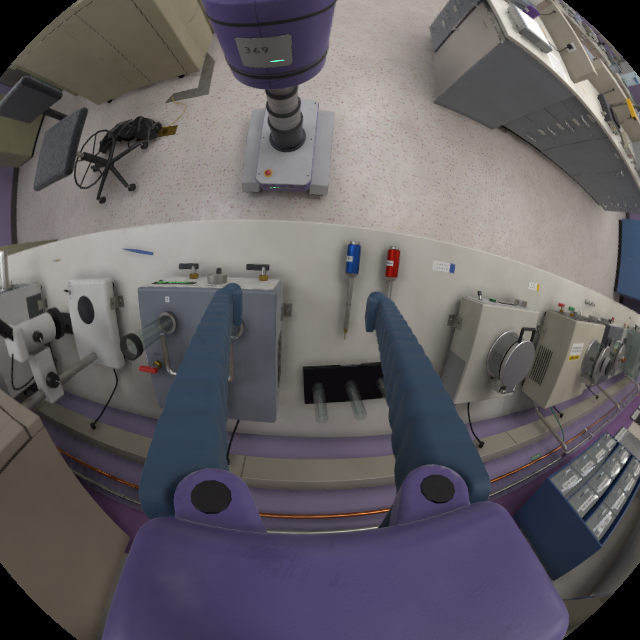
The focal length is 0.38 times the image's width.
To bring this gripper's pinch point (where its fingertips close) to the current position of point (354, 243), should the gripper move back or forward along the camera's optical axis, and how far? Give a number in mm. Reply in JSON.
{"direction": "forward", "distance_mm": 228}

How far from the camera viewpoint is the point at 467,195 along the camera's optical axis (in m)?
1.392

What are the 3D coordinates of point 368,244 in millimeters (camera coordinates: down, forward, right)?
(-183, 559, 117)

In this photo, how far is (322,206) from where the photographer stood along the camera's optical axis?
1379 mm

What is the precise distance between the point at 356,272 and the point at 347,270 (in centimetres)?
2.1

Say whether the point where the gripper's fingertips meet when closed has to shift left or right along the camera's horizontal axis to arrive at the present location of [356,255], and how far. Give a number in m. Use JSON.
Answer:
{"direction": "right", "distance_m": 0.103}

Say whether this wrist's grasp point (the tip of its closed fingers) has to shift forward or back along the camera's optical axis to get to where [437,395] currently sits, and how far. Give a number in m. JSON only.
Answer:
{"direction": "back", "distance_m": 0.209}

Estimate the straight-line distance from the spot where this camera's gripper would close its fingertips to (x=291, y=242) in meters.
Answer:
0.297

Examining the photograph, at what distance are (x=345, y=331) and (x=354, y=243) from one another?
0.215m

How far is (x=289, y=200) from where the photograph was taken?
53.26 inches

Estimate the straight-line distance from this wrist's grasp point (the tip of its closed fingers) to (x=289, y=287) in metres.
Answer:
0.287

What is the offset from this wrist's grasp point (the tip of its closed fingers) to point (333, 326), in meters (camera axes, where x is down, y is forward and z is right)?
(0.035, 0.312, 0.054)

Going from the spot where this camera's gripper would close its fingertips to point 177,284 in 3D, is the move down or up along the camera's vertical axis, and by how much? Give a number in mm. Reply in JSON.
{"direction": "up", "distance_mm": 53}

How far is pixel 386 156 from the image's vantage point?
1.295 m

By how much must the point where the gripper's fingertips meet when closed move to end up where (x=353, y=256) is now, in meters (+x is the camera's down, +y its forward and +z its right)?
(-0.126, 0.233, 0.096)

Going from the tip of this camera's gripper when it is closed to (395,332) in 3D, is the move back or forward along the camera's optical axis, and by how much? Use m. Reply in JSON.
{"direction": "back", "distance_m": 0.130}

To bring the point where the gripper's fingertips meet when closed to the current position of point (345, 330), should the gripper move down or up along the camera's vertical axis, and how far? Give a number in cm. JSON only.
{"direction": "down", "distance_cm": 4.4}

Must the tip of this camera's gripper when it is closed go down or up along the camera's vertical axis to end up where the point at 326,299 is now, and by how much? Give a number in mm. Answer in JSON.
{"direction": "up", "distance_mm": 32}

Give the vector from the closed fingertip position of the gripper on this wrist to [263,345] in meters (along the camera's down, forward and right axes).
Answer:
(0.066, 0.144, -0.087)
